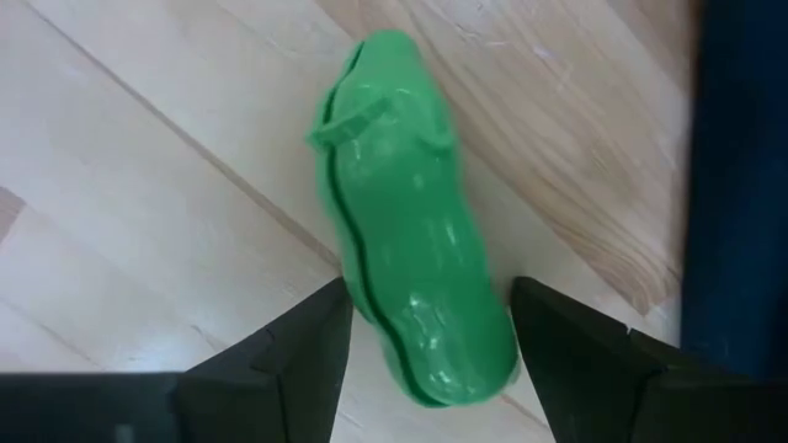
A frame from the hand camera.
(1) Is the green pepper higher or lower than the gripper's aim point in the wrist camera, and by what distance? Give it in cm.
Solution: 2.1 up
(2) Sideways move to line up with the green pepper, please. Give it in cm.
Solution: 0.7 to the left
